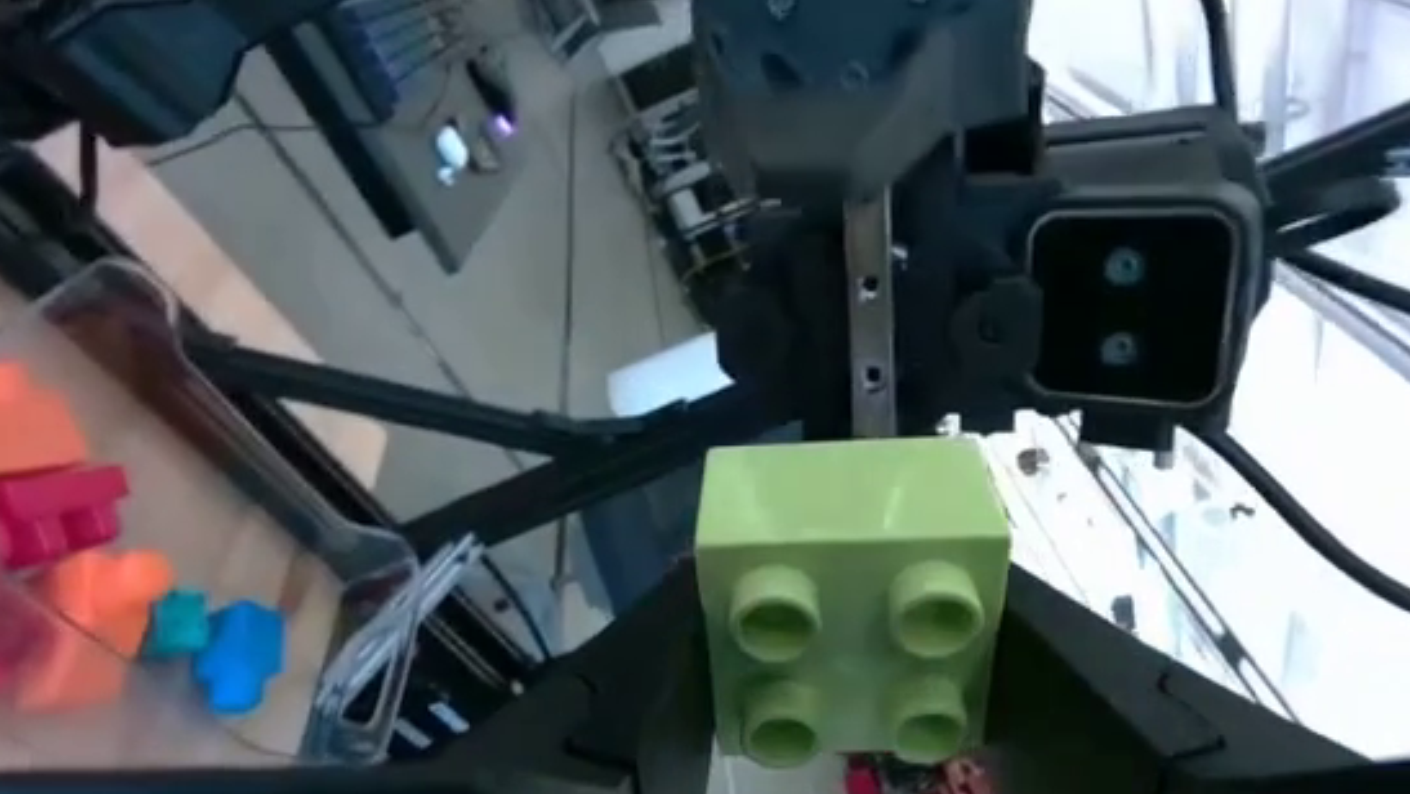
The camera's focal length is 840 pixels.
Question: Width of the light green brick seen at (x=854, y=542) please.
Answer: 31 mm

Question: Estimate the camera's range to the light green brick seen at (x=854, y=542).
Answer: 80 mm

